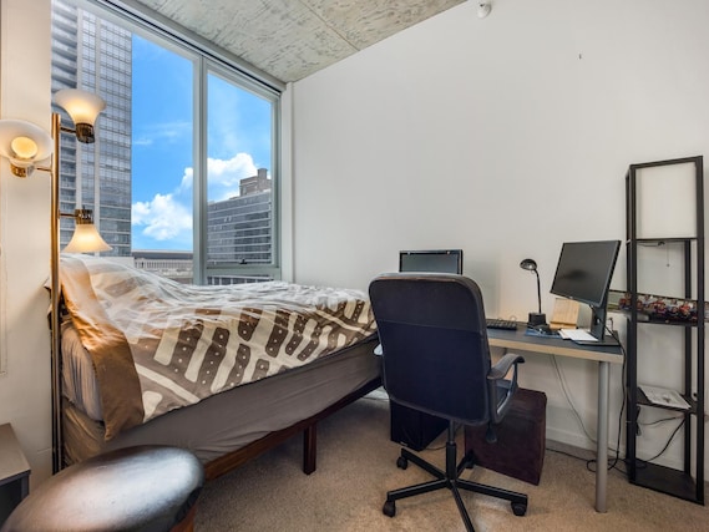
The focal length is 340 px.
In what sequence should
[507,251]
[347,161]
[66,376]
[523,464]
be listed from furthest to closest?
[347,161] > [507,251] > [523,464] > [66,376]

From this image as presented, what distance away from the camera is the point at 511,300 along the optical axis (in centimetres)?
244

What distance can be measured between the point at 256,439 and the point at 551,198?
88.6 inches

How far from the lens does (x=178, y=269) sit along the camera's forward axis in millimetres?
3099

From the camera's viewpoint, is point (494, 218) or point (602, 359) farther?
point (494, 218)

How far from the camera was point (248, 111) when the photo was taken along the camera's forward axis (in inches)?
149

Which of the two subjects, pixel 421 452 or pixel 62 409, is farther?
pixel 421 452

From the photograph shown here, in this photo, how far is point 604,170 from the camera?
2127mm

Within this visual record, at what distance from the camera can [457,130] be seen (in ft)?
8.75

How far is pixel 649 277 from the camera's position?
79.0 inches

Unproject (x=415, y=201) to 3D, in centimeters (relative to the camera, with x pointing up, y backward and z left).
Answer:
(54, -288, -51)

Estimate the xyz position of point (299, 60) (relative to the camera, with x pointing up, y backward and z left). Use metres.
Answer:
(2.04, -3.40, 0.55)

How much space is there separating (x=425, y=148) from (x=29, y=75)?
2430mm

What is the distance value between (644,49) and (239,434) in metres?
2.97

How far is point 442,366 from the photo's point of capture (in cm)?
140

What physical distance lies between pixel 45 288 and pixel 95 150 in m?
1.53

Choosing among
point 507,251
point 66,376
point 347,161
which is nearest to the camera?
point 66,376

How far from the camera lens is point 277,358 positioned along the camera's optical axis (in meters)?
1.56

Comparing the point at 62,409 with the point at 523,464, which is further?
the point at 523,464

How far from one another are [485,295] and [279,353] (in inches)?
64.3

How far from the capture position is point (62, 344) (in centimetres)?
144

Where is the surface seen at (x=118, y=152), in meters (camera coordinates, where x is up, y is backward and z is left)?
(0.91, -2.70, 1.88)

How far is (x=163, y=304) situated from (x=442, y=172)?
2.16 meters
